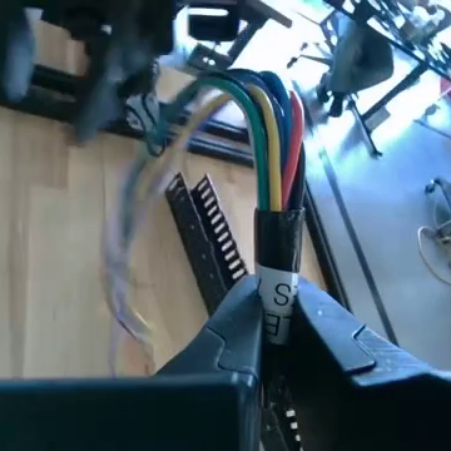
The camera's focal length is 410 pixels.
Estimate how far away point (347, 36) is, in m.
2.912
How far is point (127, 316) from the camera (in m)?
0.453
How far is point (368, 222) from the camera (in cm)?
270.1
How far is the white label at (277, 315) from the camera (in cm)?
8.9
